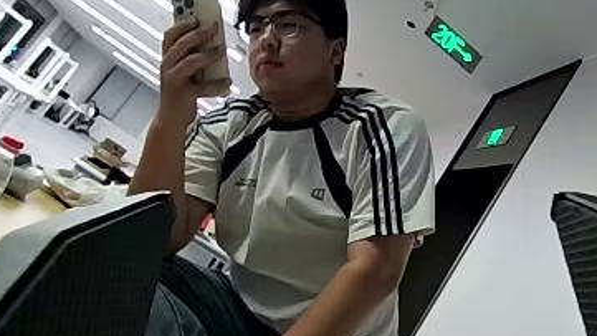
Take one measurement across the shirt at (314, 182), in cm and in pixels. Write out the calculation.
Actual size ≈ 45.5 cm
Endpoints: (217, 239), (422, 121)
Size in the image = sqrt((422 - 217)^2 + (239 - 121)^2) = 237 px
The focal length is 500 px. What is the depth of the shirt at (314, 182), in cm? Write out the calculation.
Distance = focal length * actual size / size in the image = 500 * 45.5 / 237 = 96.0 cm
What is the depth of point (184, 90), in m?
0.753
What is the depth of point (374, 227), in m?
0.839
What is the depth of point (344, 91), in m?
1.028
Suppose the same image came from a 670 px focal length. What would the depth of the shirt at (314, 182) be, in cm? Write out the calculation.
Distance = focal length * actual size / size in the image = 670 * 45.5 / 237 = 128.6 cm
